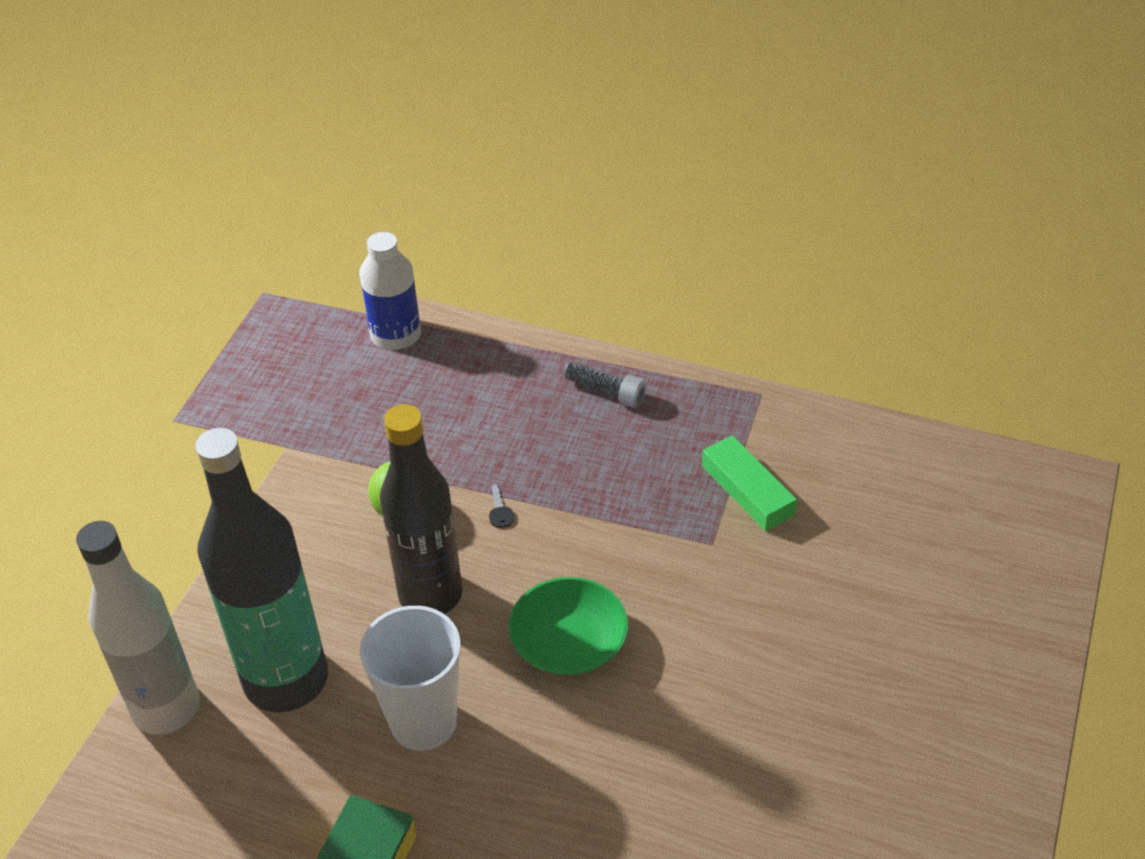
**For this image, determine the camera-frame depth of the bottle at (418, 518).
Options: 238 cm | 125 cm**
125 cm

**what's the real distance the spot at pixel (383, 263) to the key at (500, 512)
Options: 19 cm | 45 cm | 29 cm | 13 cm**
29 cm

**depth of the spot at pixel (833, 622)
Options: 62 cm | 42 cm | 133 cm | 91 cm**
133 cm

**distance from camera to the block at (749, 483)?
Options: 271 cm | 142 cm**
142 cm

